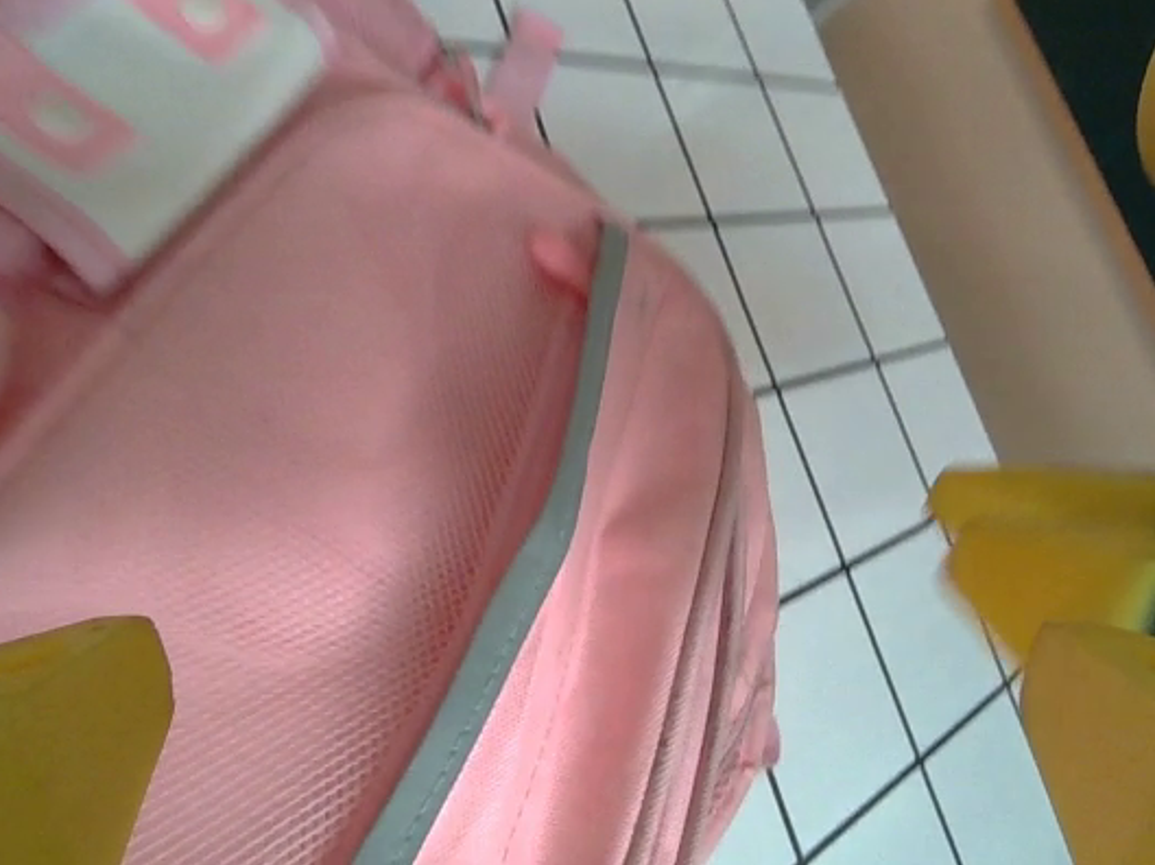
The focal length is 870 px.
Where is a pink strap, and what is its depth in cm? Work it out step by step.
Position in the image: (522, 73)
Endpoints: (500, 59), (549, 77)
Apparent span = sqrt((549 - 500)^2 + (77 - 59)^2) = 52 px
Physical span ≈ 2.8 cm
Distance from the camera = focal length * physical span / apparent span = 870 * 2.8 / 52 = 46.8 cm
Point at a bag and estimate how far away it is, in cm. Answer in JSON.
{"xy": [284, 365], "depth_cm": 20.0}
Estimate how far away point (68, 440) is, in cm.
16.8
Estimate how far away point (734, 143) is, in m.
0.528
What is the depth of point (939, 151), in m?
0.648
